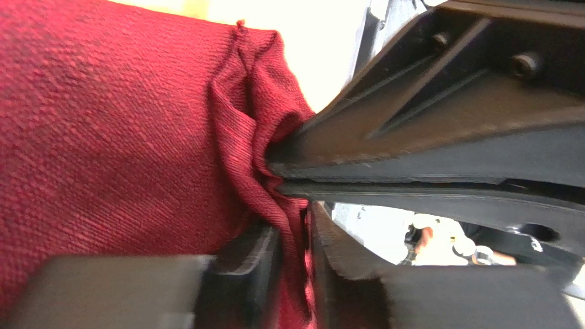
**Question:** Camera-to-spot at pixel column 217, row 140 range?
A) 1.0 cm
B) 9.9 cm
C) 4.6 cm
D) 2.1 cm
**Answer:** B

**Question:** Which of these two is further from the camera: the spot at pixel column 83, row 124, the spot at pixel column 253, row 107?
A) the spot at pixel column 253, row 107
B) the spot at pixel column 83, row 124
**Answer:** A

**Question:** Camera-to-spot at pixel column 152, row 244 range?
A) 8.9 cm
B) 18.7 cm
**Answer:** A

